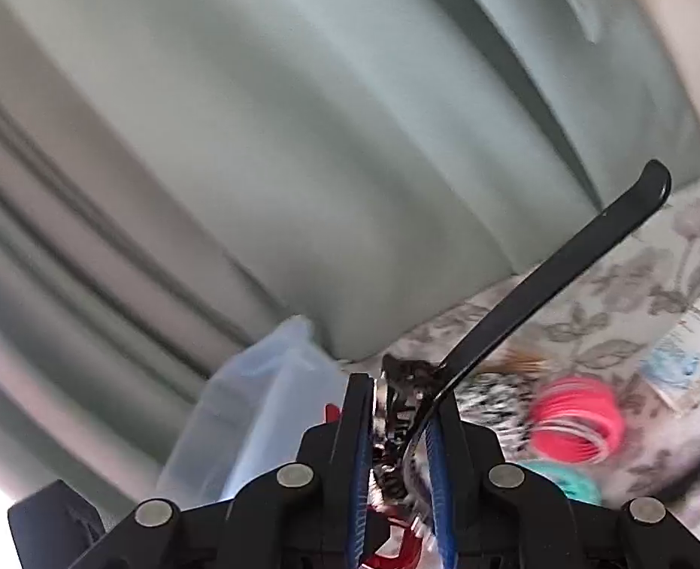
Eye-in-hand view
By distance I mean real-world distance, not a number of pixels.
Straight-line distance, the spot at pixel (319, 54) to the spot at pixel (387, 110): 7.3 cm.
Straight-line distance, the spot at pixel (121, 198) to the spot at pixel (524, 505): 54.1 cm.
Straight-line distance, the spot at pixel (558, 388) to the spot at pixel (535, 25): 25.0 cm.
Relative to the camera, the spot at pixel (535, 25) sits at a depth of 26.9 cm.
